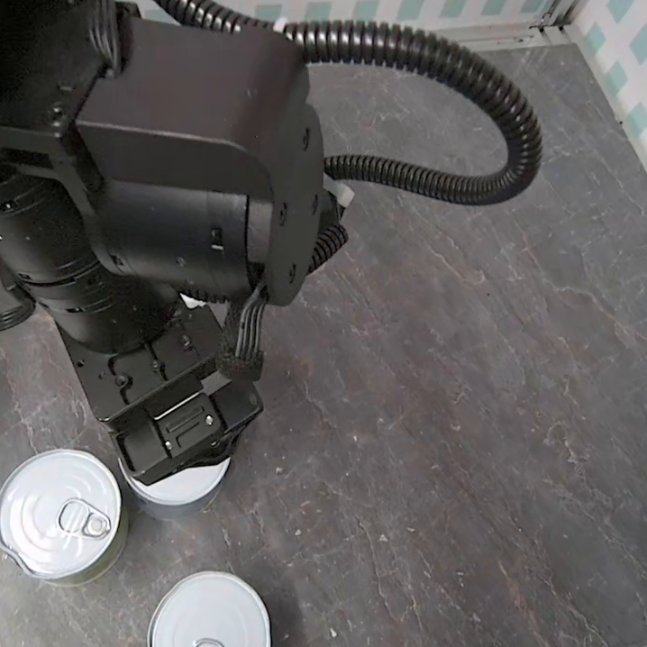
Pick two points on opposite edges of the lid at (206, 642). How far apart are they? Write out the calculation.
Physical size ≈ 7.3 cm
Endpoints: (149, 642), (269, 642)
Size in the image = 269 - 149 = 120 px
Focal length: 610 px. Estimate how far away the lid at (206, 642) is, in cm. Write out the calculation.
Distance = focal length × physical size / size in the image = 610 × 7.3 / 120 = 37.1 cm
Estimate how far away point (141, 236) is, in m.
0.177
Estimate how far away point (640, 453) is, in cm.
54.3
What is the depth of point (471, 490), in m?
0.501
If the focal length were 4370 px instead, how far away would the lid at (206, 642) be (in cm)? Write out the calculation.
Distance = focal length × physical size / size in the image = 4370 × 7.3 / 120 = 265.8 cm
